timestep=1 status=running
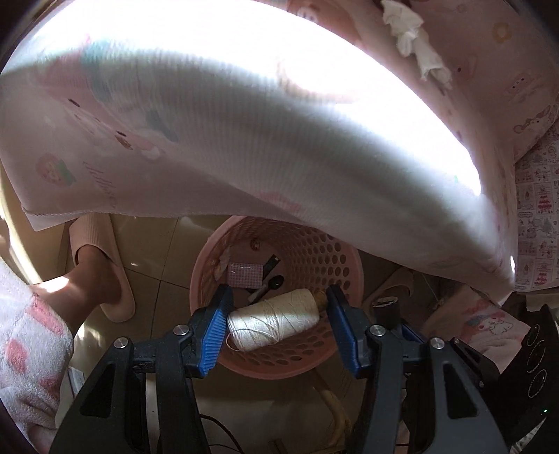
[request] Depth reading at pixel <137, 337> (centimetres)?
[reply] 36.8 centimeters or so.
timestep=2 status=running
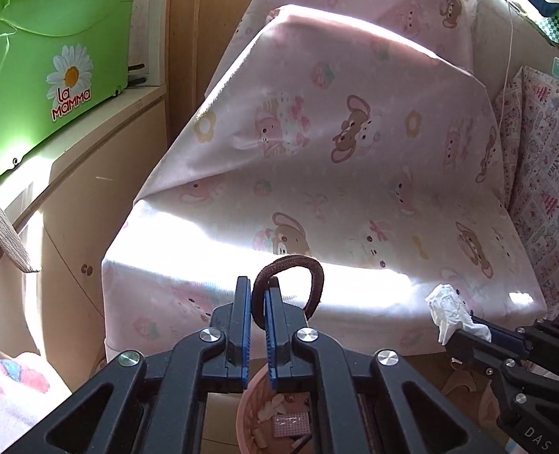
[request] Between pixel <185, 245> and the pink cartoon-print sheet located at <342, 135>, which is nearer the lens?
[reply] Going with pixel <185, 245>.
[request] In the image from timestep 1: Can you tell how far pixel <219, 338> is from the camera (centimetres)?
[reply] It's about 8.8 centimeters away.
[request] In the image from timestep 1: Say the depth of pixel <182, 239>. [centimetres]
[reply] I'd say 42.3 centimeters.
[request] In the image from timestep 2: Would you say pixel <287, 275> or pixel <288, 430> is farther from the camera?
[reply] The farther one is pixel <288, 430>.
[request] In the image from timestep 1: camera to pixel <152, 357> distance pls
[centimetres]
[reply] About 6.1 centimeters.
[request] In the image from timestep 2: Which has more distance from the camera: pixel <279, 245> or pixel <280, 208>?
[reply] Pixel <280, 208> is the farther one.
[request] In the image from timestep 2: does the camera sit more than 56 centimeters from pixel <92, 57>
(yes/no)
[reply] no
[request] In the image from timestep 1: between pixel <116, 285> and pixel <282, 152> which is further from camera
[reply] I'd go with pixel <116, 285>.
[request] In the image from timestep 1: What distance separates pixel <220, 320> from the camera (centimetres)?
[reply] That's 9.5 centimeters.
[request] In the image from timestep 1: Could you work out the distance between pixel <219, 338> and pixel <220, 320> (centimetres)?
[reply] I get 1.0 centimeters.
